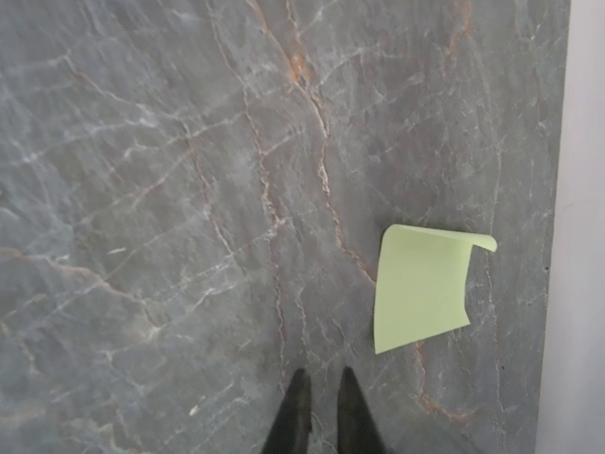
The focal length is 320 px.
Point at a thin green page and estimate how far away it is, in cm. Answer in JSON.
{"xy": [423, 266], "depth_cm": 18.1}
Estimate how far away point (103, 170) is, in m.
0.098
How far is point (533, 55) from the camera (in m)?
0.198
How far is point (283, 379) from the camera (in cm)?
14.7
